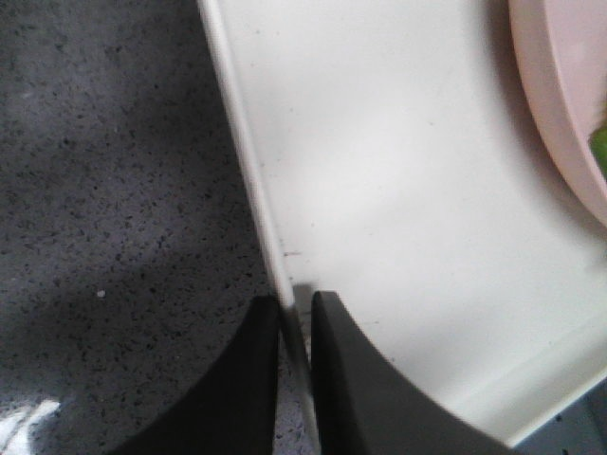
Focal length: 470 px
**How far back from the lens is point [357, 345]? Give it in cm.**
~9cm

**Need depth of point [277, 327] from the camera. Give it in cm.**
~10cm

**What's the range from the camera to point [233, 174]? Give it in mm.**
~214mm

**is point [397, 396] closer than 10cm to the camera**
yes

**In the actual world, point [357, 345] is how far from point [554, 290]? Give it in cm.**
~12cm

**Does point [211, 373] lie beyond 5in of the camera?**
no

